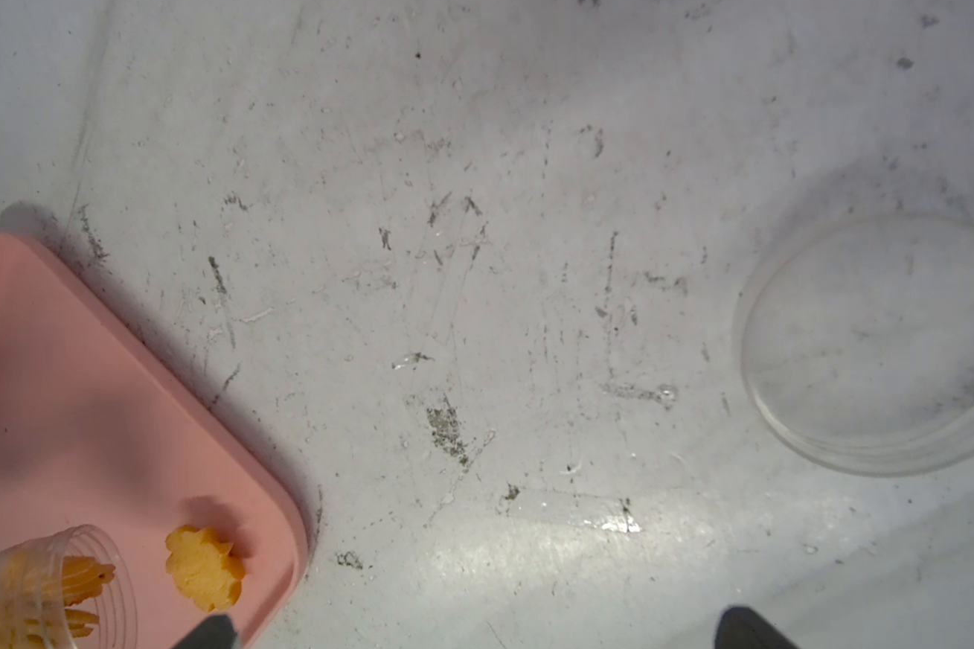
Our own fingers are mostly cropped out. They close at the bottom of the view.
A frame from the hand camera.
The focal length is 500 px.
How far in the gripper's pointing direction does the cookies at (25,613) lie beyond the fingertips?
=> Looks like 2.9 in.
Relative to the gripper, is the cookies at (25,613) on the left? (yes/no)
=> Yes.
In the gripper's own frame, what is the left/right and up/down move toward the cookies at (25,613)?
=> It's 7.3 in to the left and 3.6 in down in the gripper's frame.
